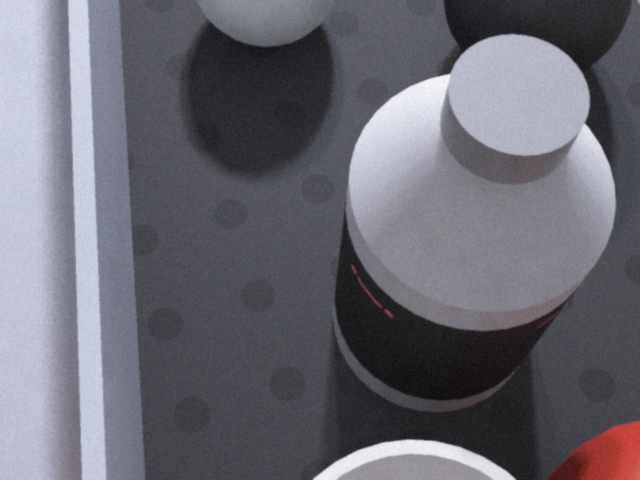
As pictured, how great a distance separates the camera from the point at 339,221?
34.8 cm

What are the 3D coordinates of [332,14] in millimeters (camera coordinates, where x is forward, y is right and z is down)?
(385, 5, -89)

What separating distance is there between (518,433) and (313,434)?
0.220 ft

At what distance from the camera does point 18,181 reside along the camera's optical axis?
0.348 meters

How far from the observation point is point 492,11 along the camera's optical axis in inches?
12.87

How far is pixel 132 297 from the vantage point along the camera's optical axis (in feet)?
1.072

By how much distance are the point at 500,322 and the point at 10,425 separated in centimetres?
16.6

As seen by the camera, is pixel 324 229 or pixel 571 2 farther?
pixel 324 229

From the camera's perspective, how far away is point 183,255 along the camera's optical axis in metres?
0.341

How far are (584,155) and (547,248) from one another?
24mm

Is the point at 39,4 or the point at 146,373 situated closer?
the point at 146,373

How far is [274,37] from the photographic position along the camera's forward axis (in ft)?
1.150

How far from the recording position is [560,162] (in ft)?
0.695

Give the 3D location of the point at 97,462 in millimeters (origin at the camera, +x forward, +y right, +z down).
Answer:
(237, -54, 54)

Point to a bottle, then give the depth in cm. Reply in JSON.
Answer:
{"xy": [469, 224], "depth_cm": 22.1}

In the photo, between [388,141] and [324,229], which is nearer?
[388,141]

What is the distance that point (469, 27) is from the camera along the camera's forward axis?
0.337m

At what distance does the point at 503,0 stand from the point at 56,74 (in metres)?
0.167
